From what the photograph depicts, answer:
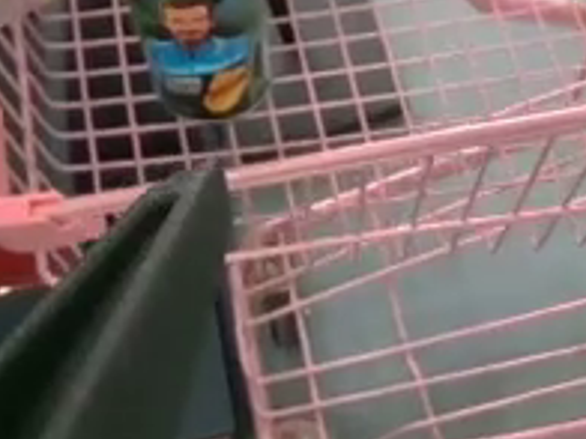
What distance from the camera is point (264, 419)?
39.36 inches

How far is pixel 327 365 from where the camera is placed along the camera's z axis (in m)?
1.074

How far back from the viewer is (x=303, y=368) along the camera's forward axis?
107.0 centimetres

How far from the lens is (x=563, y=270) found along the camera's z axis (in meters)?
1.120

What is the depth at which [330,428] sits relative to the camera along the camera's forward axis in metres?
1.054

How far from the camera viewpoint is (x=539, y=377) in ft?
3.500
